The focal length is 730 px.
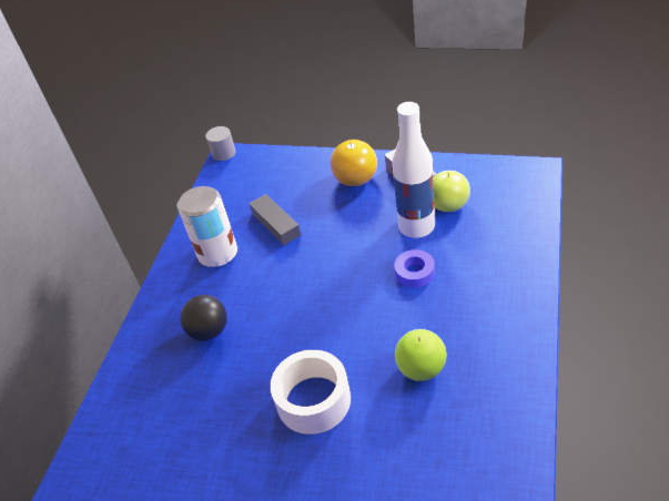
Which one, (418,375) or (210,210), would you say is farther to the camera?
(210,210)

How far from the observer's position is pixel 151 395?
1034 mm

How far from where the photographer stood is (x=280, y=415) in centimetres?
96.6

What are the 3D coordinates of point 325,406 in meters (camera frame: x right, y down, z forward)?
(-0.011, 0.197, 0.927)

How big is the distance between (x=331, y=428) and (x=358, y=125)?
1.63 m

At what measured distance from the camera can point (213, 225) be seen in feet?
3.69

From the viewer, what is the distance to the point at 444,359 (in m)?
0.96

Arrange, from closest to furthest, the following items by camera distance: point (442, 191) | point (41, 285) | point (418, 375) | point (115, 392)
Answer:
point (418, 375) < point (115, 392) < point (442, 191) < point (41, 285)

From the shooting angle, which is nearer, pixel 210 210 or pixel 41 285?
pixel 210 210

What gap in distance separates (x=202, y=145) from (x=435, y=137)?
77.8cm

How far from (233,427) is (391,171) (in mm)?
534

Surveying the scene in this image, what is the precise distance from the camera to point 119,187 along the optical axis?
2385mm

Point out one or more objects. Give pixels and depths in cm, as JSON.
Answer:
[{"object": "block", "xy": [275, 220], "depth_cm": 120.9}, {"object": "can", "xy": [208, 226], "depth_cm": 111.9}, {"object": "cylinder", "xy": [221, 143], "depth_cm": 134.6}]

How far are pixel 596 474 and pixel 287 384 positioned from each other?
0.86 meters

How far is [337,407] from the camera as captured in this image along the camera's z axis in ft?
3.08

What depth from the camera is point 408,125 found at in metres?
1.03

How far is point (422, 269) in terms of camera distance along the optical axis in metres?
1.10

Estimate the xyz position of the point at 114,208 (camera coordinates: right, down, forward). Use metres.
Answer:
(-0.683, -0.129, 2.316)
